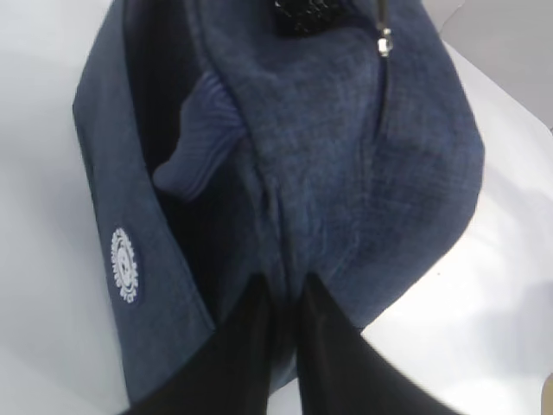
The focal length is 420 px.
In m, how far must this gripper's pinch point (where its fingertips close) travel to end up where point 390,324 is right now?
0.234

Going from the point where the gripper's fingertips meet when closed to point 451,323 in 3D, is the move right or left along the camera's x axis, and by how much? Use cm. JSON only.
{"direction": "right", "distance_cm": 14.4}

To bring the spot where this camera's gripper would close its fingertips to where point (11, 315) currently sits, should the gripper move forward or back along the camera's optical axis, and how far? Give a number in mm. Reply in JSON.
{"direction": "forward", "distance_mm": 99}

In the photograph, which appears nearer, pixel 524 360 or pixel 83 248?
pixel 83 248

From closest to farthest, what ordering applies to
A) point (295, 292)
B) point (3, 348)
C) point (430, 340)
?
point (295, 292), point (3, 348), point (430, 340)

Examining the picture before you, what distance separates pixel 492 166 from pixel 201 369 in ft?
1.750

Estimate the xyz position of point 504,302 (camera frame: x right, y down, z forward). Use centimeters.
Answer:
(21.5, 10.2, 40.5)

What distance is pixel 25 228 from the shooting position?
9.59 inches

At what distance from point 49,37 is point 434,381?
38.2cm

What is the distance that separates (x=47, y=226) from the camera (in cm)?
25.0

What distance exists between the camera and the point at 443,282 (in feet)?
1.245

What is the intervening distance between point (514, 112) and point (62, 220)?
631 millimetres

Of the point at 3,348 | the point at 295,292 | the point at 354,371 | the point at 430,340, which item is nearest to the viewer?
the point at 354,371

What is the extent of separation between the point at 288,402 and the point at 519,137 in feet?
1.719

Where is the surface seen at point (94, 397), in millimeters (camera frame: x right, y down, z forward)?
(-92, 103, 218)

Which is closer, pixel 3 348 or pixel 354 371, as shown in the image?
pixel 354 371

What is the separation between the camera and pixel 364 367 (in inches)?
2.92

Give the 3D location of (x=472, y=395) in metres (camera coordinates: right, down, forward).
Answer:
(0.151, 0.156, 0.331)

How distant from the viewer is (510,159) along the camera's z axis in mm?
556

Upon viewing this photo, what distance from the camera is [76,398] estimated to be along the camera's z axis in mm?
214

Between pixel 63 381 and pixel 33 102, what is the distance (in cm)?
17.8

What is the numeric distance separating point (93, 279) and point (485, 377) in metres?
0.307

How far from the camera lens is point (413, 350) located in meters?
0.326

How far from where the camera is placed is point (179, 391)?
67 millimetres

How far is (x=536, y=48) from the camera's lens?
656 millimetres

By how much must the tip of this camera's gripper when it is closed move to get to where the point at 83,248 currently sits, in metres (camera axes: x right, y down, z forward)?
(-0.116, 0.001, 0.132)

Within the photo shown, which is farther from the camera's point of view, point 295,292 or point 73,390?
point 73,390
